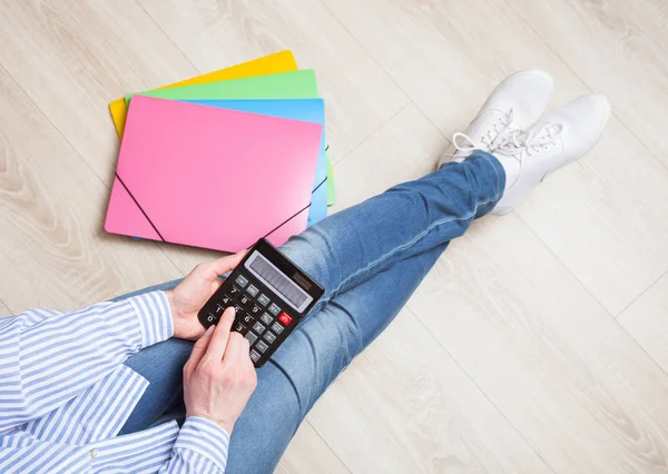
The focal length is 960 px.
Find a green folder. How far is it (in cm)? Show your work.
Position in the image: (253, 91)
Endpoints: (128, 94), (315, 98)
Size in pixels = sqrt((315 - 128)^2 + (98 - 94)^2) = 187 px
Physical size ≈ 30.5 cm
Distance from the camera = focal length * physical size / size in pixels = 960 * 30.5 / 187 = 156.6 cm
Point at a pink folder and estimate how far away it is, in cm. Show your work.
Position in the image: (212, 176)
Endpoints: (116, 176), (314, 174)
Size in pixels = sqrt((314 - 116)^2 + (176 - 174)^2) = 198 px
Physical size ≈ 31.4 cm
Distance from the camera = focal length * physical size / size in pixels = 960 * 31.4 / 198 = 152.2 cm
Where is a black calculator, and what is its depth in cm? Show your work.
Position in the image: (264, 299)
Endpoints: (238, 332), (292, 263)
Size in pixels = sqrt((292 - 238)^2 + (332 - 263)^2) = 88 px
Physical size ≈ 11.5 cm
Distance from the camera = focal length * physical size / size in pixels = 960 * 11.5 / 88 = 125.5 cm
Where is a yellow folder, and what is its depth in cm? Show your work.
Position in the image: (220, 75)
Endpoints: (111, 112), (294, 57)
Size in pixels = sqrt((294 - 111)^2 + (112 - 57)^2) = 191 px
Physical size ≈ 31.6 cm
Distance from the camera = focal length * physical size / size in pixels = 960 * 31.6 / 191 = 158.8 cm
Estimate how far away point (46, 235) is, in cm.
152.9
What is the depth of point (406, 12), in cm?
161.5
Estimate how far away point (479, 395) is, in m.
1.54
